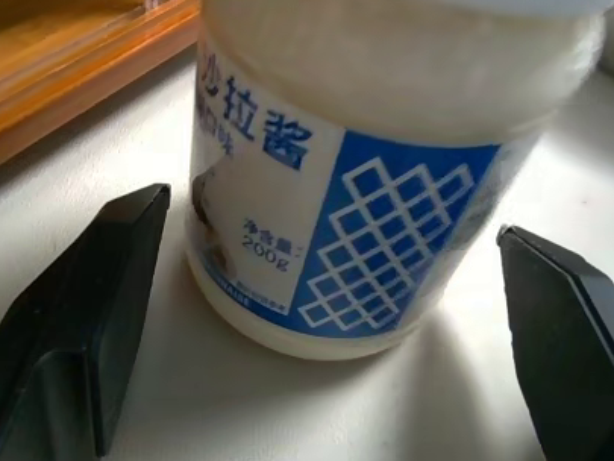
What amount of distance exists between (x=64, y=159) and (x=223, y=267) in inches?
2.31

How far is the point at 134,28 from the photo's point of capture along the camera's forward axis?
152 mm

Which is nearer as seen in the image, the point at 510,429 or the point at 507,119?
the point at 507,119

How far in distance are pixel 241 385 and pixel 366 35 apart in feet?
0.230

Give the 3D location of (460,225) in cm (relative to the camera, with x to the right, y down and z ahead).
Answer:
(2.2, -0.1, 8.8)

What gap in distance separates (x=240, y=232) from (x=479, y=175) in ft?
0.119

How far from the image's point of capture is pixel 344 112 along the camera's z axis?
0.222 feet

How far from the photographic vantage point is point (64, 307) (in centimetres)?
7.3

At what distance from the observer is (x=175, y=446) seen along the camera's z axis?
0.334 feet

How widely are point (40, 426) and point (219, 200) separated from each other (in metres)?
0.039

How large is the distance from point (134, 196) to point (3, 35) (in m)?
0.083

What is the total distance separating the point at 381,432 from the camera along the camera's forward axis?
0.109 m

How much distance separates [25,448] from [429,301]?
67mm

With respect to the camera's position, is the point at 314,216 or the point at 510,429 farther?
the point at 510,429

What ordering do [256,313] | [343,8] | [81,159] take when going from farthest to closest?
[81,159]
[256,313]
[343,8]

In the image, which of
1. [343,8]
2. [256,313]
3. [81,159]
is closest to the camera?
[343,8]

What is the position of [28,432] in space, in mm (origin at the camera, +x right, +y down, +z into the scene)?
(-30, 22, 66)

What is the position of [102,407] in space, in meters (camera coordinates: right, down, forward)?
(-0.025, 0.022, 0.075)

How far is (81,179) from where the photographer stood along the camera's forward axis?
0.132 meters

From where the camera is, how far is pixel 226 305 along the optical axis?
0.353 ft

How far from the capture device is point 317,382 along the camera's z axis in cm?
11.3

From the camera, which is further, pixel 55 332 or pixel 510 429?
pixel 510 429

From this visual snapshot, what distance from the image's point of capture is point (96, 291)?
75mm
